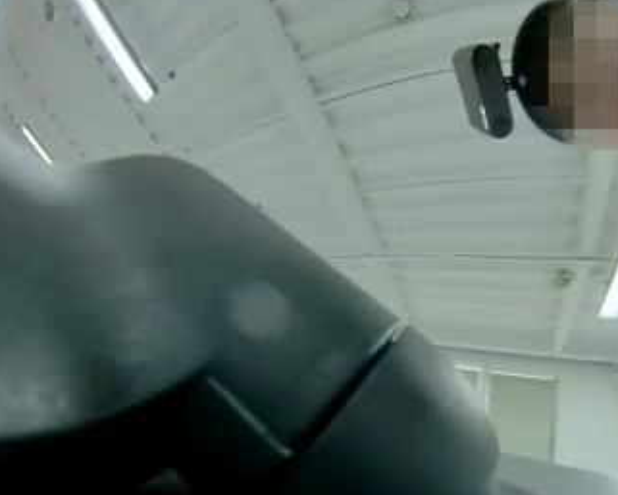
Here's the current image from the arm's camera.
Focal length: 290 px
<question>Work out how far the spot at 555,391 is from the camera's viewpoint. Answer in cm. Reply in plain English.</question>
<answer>The image puts the spot at 555,391 at a depth of 214 centimetres.</answer>
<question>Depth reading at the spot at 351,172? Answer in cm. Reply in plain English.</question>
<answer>Measured from the camera, the spot at 351,172 is 222 centimetres away.</answer>
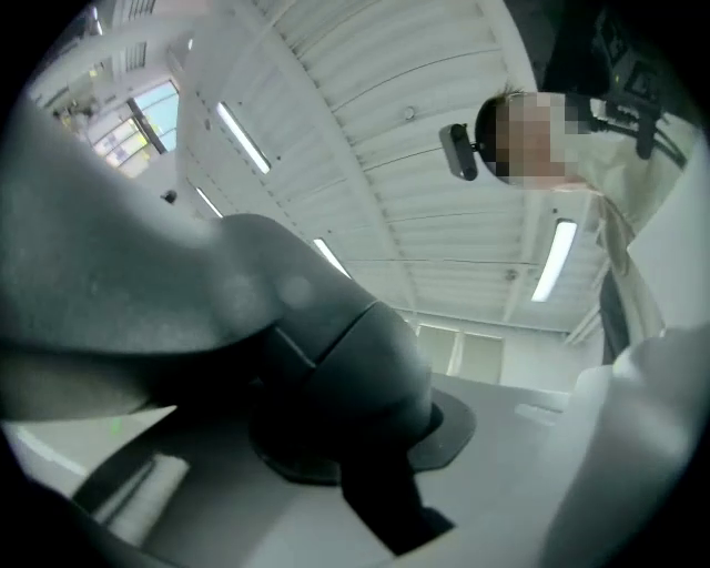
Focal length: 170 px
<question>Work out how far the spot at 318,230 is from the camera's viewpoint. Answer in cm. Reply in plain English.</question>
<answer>The image puts the spot at 318,230 at a depth of 300 centimetres.</answer>
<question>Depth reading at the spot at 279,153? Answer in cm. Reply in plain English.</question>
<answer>Measured from the camera, the spot at 279,153 is 193 centimetres away.</answer>
